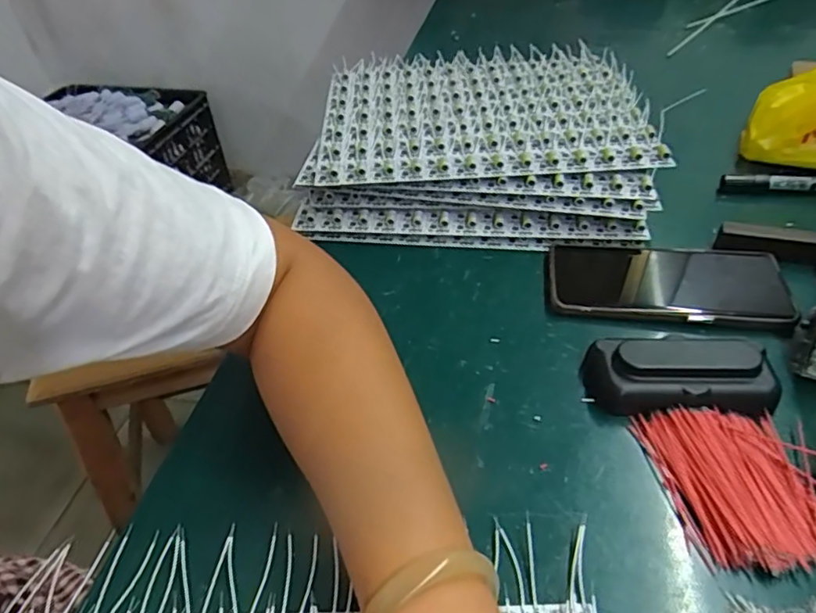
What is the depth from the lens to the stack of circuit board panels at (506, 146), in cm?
57.9
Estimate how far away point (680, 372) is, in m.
0.338
